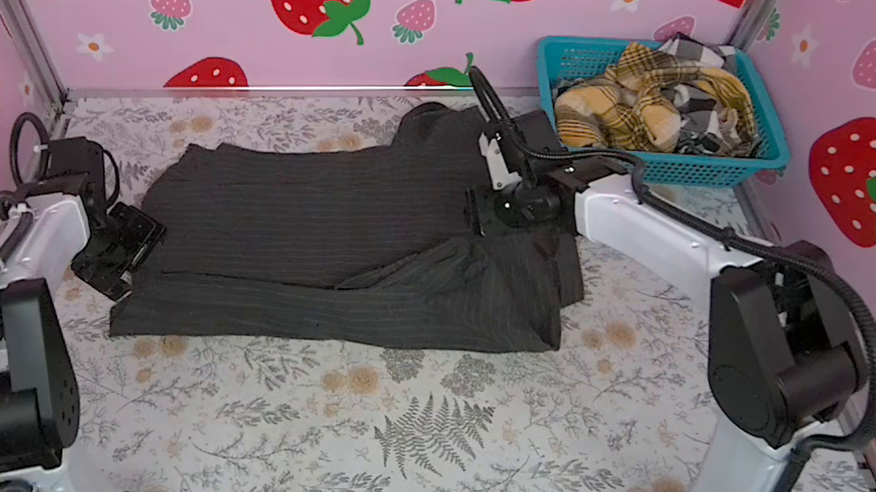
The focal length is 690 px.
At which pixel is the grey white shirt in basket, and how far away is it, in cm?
(705, 128), 100.5 cm
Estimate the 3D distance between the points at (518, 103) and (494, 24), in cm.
15.2
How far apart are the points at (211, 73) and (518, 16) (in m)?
0.55
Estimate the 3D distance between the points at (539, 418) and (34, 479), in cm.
60.5
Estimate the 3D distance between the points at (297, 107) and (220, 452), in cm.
58.6
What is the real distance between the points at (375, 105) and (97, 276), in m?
0.57
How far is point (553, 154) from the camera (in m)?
0.76
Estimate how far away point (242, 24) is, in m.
1.17
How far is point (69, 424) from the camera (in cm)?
50.8
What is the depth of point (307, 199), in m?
1.07
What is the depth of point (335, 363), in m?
0.92
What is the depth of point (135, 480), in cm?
82.6
